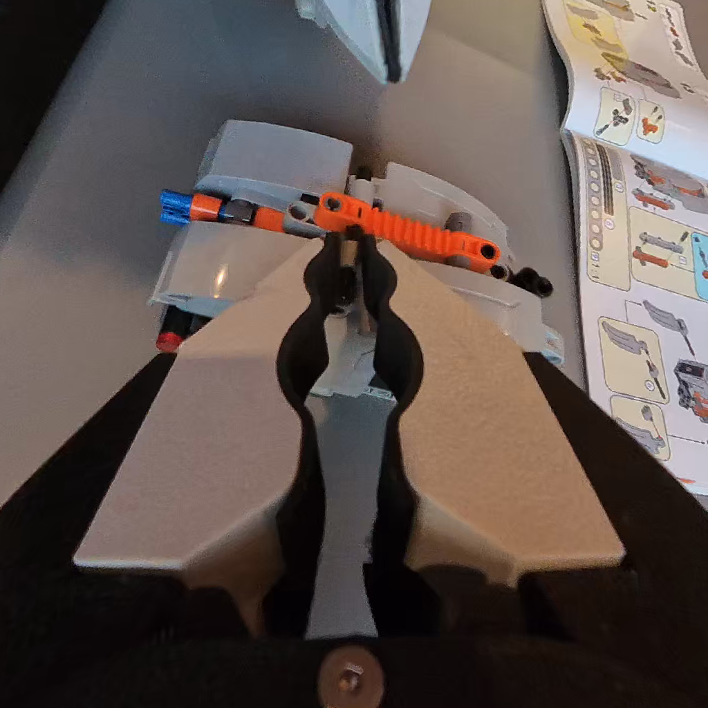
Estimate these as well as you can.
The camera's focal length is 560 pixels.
- Quick sanity check: point 364,225 more than 20 centimeters out from the camera? Write 1 for yes and 0 for no.
- 0
- How far away from the viewer does the half-built grey brick model at 270,163 sit? Use a full sentence.
- In camera coordinates, the half-built grey brick model at 270,163 has a depth of 16.3 centimeters.
- The grey table at 98,321 or point 370,317: which one is farther away from the camera? Use a full sentence.
- Between the grey table at 98,321 and point 370,317, the more distant from the lens is the grey table at 98,321.
- Please determine whether the orange toothed beam at 403,226 is closer to the camera than point 29,610. Write 1 for yes and 0 for no.
- 0
- what is distance of point 292,78 to the camera
Use a full sentence.
- Measured from the camera, point 292,78 is 24.8 centimeters away.
- I'd like the distance from the camera to the open instruction booklet at 687,249. Use a full sentence.
- The open instruction booklet at 687,249 is at a depth of 28.4 centimeters.
- I'd like the distance from the camera to point 220,28. Use a full sentence.
- From the lens, point 220,28 is about 24.5 centimeters away.
